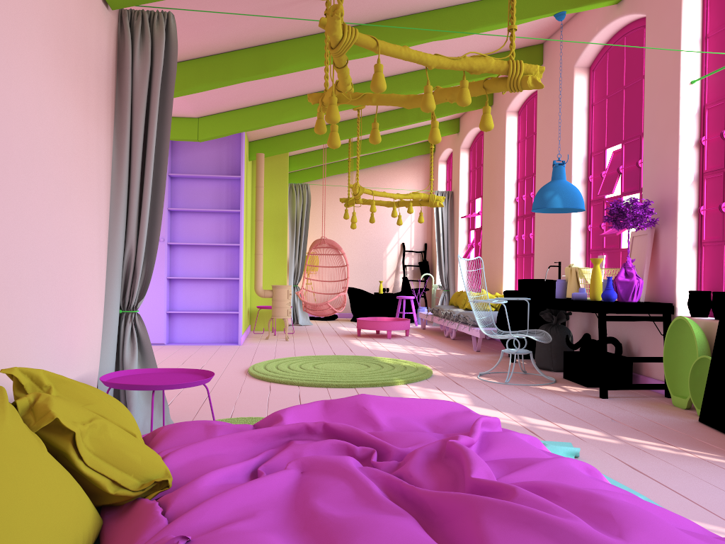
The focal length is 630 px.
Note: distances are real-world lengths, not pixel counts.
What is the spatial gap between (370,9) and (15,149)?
3.93 metres

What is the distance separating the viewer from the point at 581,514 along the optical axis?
5.64ft

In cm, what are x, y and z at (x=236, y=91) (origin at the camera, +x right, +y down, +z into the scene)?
(-143, -214, 714)

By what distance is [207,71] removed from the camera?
19.2 feet

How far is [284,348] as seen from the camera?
8510mm

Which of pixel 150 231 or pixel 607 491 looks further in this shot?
pixel 150 231

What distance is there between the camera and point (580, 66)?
7458mm

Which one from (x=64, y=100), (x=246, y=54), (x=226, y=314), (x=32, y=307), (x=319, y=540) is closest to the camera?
(x=319, y=540)

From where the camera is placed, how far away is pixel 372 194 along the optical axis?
9460 mm

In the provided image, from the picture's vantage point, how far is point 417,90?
26.8 ft

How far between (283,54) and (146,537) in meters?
5.16

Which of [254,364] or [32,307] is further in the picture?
[254,364]

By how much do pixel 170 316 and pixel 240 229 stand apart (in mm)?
1583

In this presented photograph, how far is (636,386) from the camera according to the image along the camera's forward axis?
537 centimetres

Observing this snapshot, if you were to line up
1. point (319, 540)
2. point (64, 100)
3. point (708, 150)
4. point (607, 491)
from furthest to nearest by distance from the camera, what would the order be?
1. point (708, 150)
2. point (64, 100)
3. point (607, 491)
4. point (319, 540)

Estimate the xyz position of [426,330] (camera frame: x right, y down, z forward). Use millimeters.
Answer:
(1178, 941, 11543)

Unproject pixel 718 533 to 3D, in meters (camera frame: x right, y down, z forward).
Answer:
(1.44, 1.03, 2.54)

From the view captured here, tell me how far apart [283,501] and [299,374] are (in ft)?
14.0

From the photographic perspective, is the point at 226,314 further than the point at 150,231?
Yes

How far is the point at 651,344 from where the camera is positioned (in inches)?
228

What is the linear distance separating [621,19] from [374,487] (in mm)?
6285

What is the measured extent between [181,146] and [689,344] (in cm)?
681

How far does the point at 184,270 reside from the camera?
348 inches
